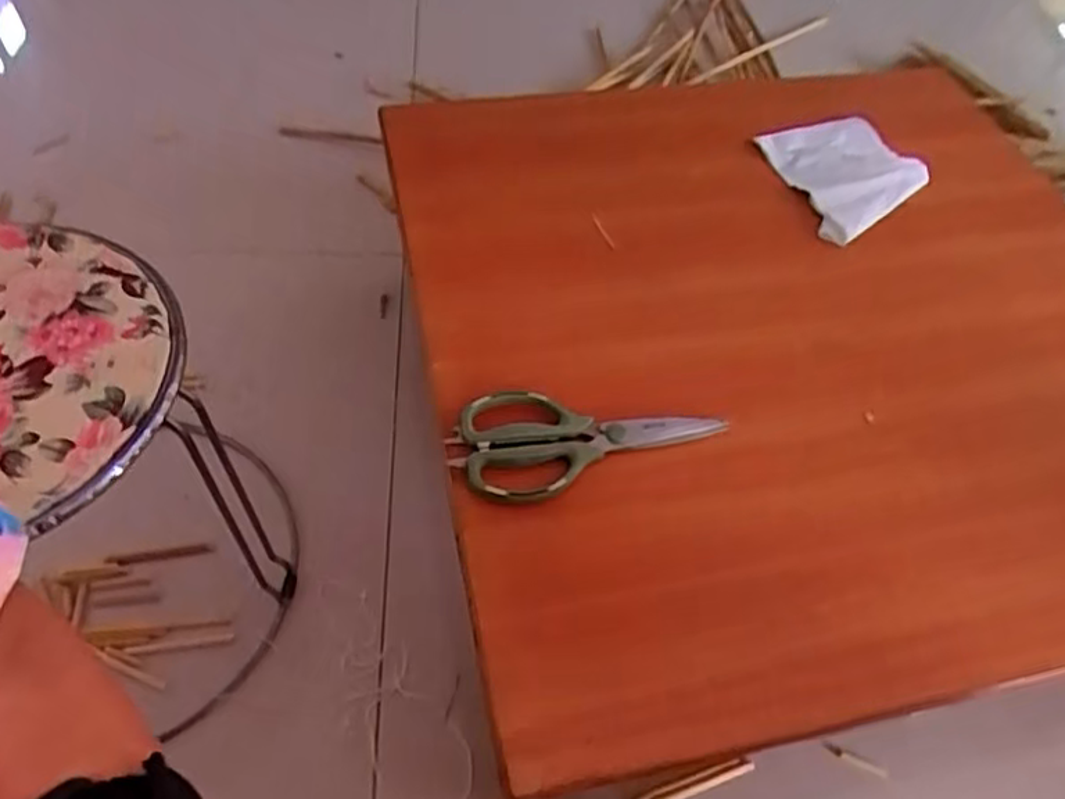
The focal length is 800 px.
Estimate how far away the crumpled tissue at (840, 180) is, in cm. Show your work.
Opposite edges: (767, 133), (845, 245)
True span ≈ 14.5 cm
Span in the image = √((845 − 767)² + (245 − 133)²) = 136 px
Distance = focal length × true span ÷ span in the image = 800 × 14.5 ÷ 136 = 85.3 cm
